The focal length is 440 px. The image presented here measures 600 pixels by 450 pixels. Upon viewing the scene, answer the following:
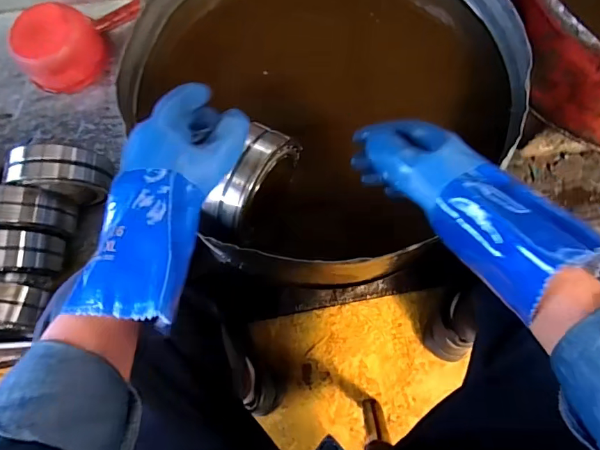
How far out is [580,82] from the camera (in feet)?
2.029

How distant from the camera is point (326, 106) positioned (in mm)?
712

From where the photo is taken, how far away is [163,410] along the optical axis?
0.405 m

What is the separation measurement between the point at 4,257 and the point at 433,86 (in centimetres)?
69.5

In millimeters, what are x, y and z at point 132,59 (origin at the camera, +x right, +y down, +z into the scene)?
(-240, -238, 616)

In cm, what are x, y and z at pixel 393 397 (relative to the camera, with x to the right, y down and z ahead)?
(16.9, 30.7, 81.5)

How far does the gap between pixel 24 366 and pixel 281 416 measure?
0.584 metres

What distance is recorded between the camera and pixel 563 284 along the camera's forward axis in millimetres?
325

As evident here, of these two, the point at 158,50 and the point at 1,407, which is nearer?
the point at 1,407

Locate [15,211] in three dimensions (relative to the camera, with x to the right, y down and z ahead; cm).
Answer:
(-43.5, -2.2, 68.3)

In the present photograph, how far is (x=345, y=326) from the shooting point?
2.768 ft

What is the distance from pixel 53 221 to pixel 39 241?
0.036 metres

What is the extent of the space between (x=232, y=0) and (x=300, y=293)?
542 millimetres

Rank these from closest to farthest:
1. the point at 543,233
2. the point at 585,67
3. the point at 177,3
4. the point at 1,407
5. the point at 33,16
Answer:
the point at 1,407
the point at 543,233
the point at 585,67
the point at 177,3
the point at 33,16

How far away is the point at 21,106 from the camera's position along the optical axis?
0.833 m

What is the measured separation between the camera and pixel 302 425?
80.5cm

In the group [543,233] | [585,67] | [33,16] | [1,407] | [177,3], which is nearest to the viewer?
[1,407]

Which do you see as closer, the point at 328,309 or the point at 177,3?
the point at 177,3

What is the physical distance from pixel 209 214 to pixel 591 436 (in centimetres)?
42.2

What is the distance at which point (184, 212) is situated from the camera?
1.150 feet

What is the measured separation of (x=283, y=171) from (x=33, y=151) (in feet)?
1.275

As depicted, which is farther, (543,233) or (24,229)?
(24,229)

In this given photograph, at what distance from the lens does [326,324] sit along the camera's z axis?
2.777 feet
